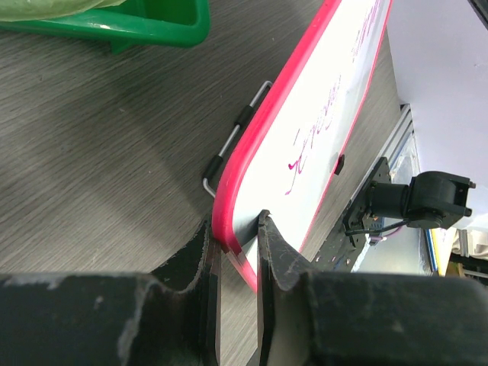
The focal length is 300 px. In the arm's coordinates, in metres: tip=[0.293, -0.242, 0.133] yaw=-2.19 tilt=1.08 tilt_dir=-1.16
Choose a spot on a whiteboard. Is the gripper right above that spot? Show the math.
Whiteboard: at (278, 171)
Where the gripper would land: (133, 205)
Gap right in the picture ≈ 0.013 m
Gap up in the picture ≈ 0.025 m
Picture right, in the arm's axes = (cos(yaw), sin(yaw)) = (cos(-2.19), sin(-2.19)) = (-0.580, -0.814)
Picture up, in the arm's axes = (-sin(yaw), cos(yaw)) = (0.814, -0.580)
Move = gap right × picture right + gap up × picture up = 0.013 × (-0.580, -0.814) + 0.025 × (0.814, -0.580) = (0.013, -0.025) m
Target = tip + move = (0.293, -0.242) + (0.013, -0.025) = (0.306, -0.267) m
Length of the move = √(0.013² + (-0.025)²) = 0.028 m
Lined up (within 0.02 m)? 0.028 ≥ 0.02, so no
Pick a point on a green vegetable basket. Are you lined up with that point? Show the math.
Green vegetable basket: at (173, 24)
Where the gripper would land: (133, 205)
Gap right in the picture ≈ -0.004 m
Gap up in the picture ≈ 0.116 m
Picture right, in the arm's axes = (cos(yaw), sin(yaw)) = (cos(-2.19), sin(-2.19)) = (-0.580, -0.814)
Picture up, in the arm's axes = (-sin(yaw), cos(yaw)) = (0.814, -0.580)
Move = gap right × picture right + gap up × picture up = -0.004 × (-0.580, -0.814) + 0.116 × (0.814, -0.580) = (0.097, -0.064) m
Target = tip + move = (0.293, -0.242) + (0.097, -0.064) = (0.390, -0.306) m
Length of the move = √(0.097² + (-0.064)²) = 0.116 m
Lined up (within 0.02 m)? 0.116 ≥ 0.02, so no
